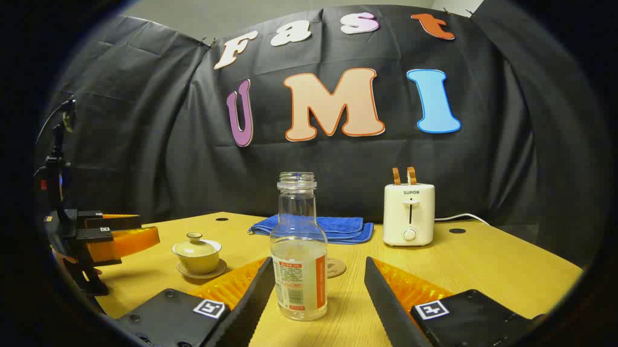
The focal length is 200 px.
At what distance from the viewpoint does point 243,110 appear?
2.725 ft

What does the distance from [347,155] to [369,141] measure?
9.6 centimetres

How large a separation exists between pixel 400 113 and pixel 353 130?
183mm

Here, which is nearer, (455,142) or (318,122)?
(455,142)

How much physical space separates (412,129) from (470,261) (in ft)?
1.627

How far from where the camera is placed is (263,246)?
1.464ft

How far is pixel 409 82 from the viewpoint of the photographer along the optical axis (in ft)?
1.836

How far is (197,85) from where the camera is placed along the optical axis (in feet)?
3.267

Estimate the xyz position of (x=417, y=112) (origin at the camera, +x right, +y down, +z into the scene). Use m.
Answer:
(0.368, -0.243, 0.557)

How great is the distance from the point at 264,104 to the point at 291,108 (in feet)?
0.483

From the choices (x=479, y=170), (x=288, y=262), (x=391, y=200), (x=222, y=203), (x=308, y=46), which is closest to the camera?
(x=288, y=262)

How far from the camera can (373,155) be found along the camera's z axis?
626 mm

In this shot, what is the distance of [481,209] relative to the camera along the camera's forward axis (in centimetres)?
46.3

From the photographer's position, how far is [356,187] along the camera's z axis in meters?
0.650

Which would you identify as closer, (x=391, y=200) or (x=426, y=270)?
(x=426, y=270)

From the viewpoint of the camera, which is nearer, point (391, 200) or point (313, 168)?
point (391, 200)

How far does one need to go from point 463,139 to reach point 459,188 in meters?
0.192

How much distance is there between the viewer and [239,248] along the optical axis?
0.422 m

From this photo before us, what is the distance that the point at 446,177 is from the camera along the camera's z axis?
1.724ft

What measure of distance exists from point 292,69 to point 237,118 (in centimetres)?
36.0

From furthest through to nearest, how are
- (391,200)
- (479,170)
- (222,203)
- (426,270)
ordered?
(222,203), (479,170), (391,200), (426,270)

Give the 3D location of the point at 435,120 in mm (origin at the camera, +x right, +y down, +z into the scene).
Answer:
(424, -210, 531)

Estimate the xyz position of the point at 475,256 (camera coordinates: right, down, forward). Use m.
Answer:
(0.330, 0.189, 0.240)
